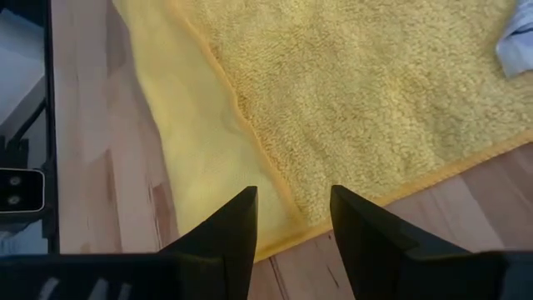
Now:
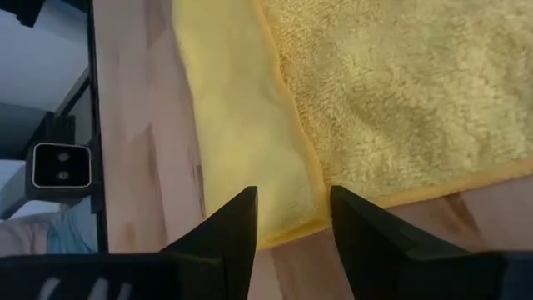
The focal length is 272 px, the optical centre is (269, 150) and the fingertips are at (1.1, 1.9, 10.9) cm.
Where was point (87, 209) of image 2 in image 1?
[37, 234]
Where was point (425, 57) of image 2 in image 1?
[358, 96]
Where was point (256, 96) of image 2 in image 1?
[220, 128]
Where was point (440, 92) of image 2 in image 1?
[372, 124]
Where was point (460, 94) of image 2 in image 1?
[385, 125]
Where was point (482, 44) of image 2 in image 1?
[396, 86]
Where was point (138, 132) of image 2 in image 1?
[96, 156]
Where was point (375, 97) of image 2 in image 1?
[325, 130]
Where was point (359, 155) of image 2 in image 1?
[317, 182]
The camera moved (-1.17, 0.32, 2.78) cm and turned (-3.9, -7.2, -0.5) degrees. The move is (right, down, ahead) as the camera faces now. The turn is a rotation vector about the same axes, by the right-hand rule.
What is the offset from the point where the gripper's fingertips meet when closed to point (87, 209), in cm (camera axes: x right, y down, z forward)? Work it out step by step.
Match in image 1: (37, 234)
Lens distortion: small
With the camera's turn undone = (37, 234) rotated by (3.9, 7.2, 0.5) degrees = (93, 206)
Parallax in x = 93 − 87 = 6 px, too small to triangulate
Depth by eye ≈ 27.3 cm
Right of the camera ≈ -18.5 cm
Down from the camera ≈ 6.0 cm
From the fingertips = (right, down, depth) − fingertips = (-18.5, 6.0, 27.3) − (1.1, 1.9, 10.9) = (-19.6, 4.1, 16.4) cm
Between the fingers? no
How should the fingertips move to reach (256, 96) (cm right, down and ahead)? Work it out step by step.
Match in image 1: (220, 128)
Lens distortion: small
With the camera's turn undone = (220, 128) rotated by (3.9, 7.2, 0.5) degrees = (255, 109)
Parallax in y = 109 − 96 = 13 px
Pixels from centre = 109 − 150 = -41 px
Depth = (focal length × move down − pixels from centre × move ahead) ÷ parallax = (272 × 0.32 − (-41) × 2.78) ÷ 13 = (87.04 − (-113.98)) ÷ 13 = 201.02 ÷ 13 = 15.5 cm
Right of the camera = (x − centre x) × depth ÷ focal length = (256 − 269) × 15.5 ÷ 272 = -0.7 cm
Down from the camera = (y − centre y) × depth ÷ focal length = (96 − 150) × 15.5 ÷ 272 = -3.1 cm
From the fingertips = (right, down, depth) − fingertips = (-0.7, -3.1, 15.5) − (1.1, 1.9, 10.9) = (-1.8, -5.0, 4.6) cm
Between the fingers? no
